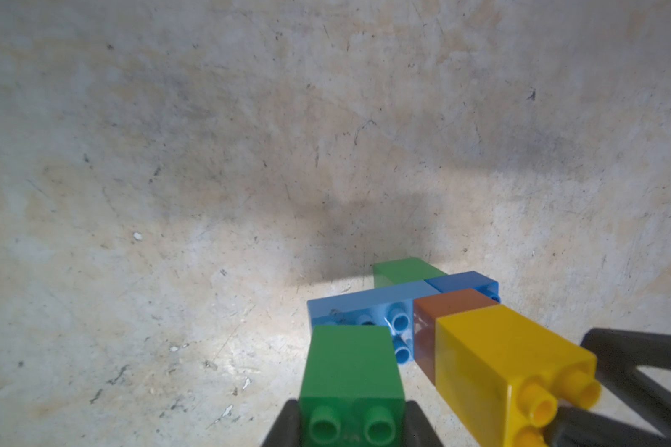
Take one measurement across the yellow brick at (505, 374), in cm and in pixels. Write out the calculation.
Real size ≈ 4.0 cm
Opposite edges: (465, 426), (543, 327)
Size in pixels = √((543 - 465)² + (426 - 327)²) = 126 px
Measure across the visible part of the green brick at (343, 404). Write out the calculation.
Real size ≈ 2.8 cm
Opposite edges: (299, 404), (404, 404)
Size in pixels = 404 - 299 = 105 px
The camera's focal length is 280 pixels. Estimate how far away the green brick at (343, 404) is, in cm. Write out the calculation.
Depth = focal length × real size / size in pixels = 280 × 2.8 / 105 = 7.5 cm
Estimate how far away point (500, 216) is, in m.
0.20
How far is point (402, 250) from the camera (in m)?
0.19
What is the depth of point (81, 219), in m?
0.14
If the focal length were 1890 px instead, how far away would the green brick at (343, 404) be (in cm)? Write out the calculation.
Depth = focal length × real size / size in pixels = 1890 × 2.8 / 105 = 50.4 cm
